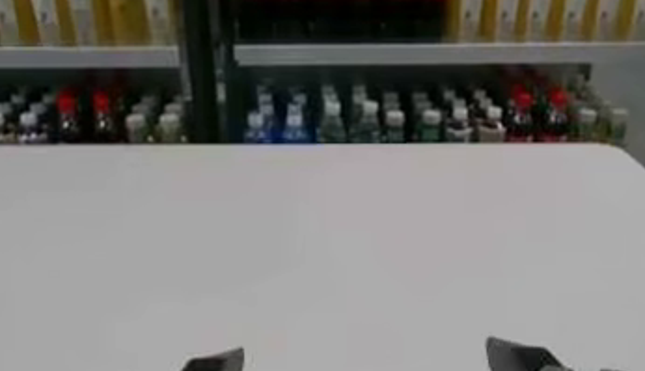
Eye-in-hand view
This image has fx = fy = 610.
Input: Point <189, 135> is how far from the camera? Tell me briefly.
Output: Around 4.1 ft.
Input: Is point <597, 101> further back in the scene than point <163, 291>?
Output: Yes.
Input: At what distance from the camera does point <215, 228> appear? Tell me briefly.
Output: The camera is 1.5 ft from point <215, 228>.
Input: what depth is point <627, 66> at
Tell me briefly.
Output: The camera is 4.5 ft from point <627, 66>.
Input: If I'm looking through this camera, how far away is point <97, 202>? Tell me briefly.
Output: Estimated at 1.6 ft.
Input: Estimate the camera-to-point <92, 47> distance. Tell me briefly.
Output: Maybe 4.1 ft.
